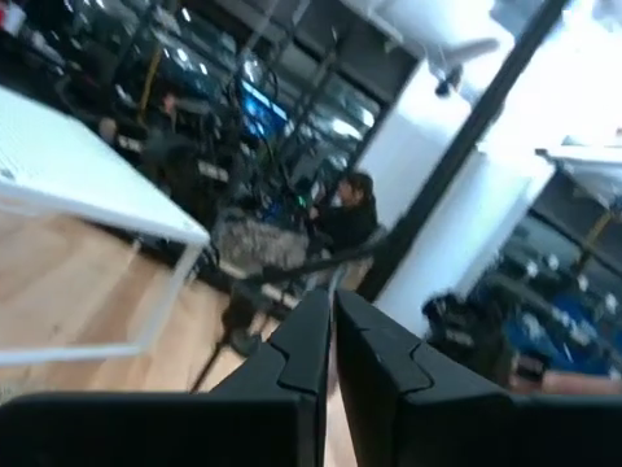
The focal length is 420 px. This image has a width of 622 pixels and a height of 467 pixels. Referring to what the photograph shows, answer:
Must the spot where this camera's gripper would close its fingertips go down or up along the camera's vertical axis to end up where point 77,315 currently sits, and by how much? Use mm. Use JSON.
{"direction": "down", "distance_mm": 77}

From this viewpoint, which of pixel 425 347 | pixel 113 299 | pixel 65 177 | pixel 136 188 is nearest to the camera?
pixel 425 347

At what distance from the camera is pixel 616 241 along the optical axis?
4265 mm

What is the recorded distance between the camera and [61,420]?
0.035 metres

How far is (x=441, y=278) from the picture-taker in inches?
161.01

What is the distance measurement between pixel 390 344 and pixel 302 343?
15 millimetres

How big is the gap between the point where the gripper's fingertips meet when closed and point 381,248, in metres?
0.767

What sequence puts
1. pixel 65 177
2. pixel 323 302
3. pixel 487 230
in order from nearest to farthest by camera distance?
pixel 323 302, pixel 65 177, pixel 487 230

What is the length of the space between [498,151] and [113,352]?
13.731 feet

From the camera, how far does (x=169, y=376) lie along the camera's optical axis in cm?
48.3

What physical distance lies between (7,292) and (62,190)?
20.4cm

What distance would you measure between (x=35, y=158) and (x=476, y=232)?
163.52 inches

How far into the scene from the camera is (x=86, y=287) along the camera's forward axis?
549 millimetres

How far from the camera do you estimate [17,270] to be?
0.494 metres

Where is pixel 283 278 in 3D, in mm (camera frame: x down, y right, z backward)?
(90, -57, -849)

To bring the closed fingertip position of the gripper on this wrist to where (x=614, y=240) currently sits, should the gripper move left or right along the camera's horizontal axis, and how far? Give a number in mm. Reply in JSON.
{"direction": "right", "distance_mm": 3014}

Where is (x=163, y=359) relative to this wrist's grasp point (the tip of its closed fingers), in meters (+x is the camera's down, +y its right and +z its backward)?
(0.135, -0.186, -0.397)

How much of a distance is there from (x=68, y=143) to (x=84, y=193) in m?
0.156

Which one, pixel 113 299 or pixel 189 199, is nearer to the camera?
pixel 113 299

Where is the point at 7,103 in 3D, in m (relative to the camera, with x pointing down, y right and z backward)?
(-0.151, -0.352, -0.470)

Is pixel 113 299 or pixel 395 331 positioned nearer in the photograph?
pixel 395 331

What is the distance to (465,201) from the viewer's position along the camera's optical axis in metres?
4.062

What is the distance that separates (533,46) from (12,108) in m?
0.891

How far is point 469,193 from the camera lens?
13.315 ft

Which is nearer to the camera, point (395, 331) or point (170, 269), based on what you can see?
point (395, 331)

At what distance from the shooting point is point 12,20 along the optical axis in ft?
10.267

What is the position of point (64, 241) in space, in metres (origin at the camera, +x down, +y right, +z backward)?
(0.013, -0.379, -0.628)
